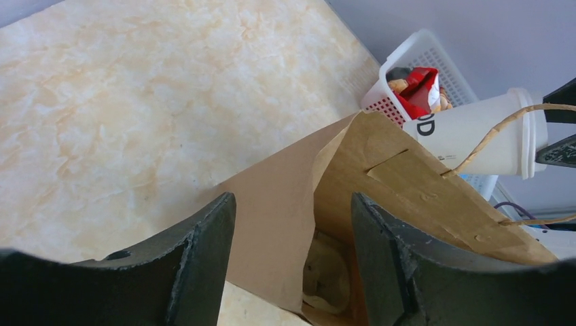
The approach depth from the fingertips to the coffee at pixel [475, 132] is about 12.4 centimeters.
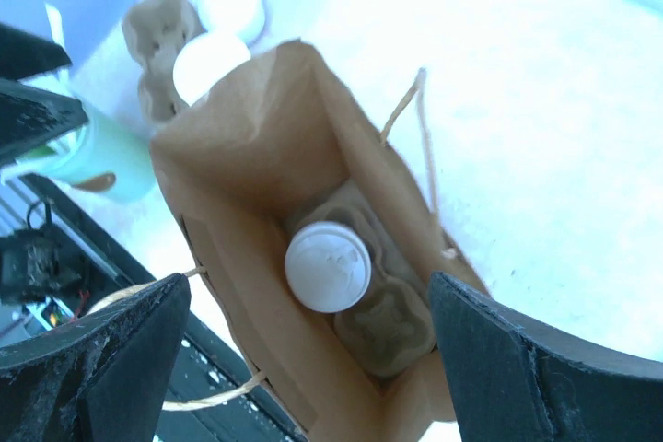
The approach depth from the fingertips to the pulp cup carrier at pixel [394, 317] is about 15.2 centimeters.
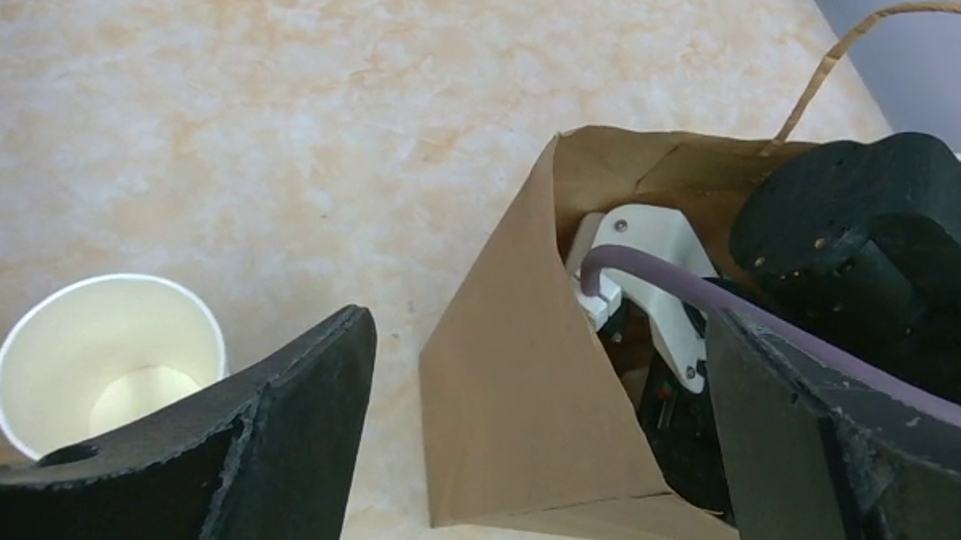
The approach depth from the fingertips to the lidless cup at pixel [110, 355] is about 10.5 centimeters.
